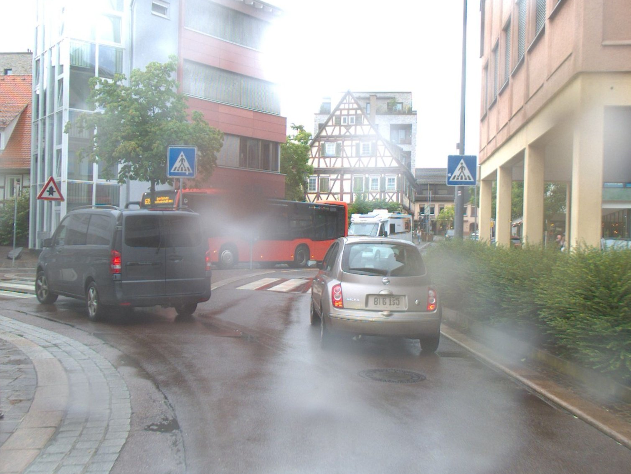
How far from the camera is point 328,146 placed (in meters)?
60.8

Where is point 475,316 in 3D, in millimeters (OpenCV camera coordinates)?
(2650, 1250, 11182)

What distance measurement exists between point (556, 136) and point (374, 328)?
5874 millimetres

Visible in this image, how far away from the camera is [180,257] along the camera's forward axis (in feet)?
37.0

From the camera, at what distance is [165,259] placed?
1112cm

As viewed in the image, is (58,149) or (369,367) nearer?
(369,367)

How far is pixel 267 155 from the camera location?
4068cm

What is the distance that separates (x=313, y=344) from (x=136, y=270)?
11.9 feet

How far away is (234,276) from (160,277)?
35.5 ft

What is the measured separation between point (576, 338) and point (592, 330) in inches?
16.2

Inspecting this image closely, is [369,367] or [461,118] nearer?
[369,367]

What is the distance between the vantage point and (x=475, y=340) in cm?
1015

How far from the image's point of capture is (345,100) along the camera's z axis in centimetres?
6007

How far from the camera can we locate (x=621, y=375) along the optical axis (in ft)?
21.0

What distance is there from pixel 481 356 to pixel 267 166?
32.5m

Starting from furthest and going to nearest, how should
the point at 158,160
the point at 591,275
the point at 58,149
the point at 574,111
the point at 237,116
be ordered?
1. the point at 237,116
2. the point at 58,149
3. the point at 158,160
4. the point at 574,111
5. the point at 591,275

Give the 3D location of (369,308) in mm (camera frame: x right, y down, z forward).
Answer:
(703, 877, 8718)

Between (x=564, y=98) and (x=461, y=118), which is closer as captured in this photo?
(x=564, y=98)

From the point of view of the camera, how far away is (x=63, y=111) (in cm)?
2940

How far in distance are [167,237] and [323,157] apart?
164 feet

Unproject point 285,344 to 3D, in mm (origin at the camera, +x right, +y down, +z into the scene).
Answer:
(-422, 1439, 9514)

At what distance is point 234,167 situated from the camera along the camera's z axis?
3453 centimetres

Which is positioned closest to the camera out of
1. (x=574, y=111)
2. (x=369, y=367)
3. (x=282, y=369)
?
(x=282, y=369)
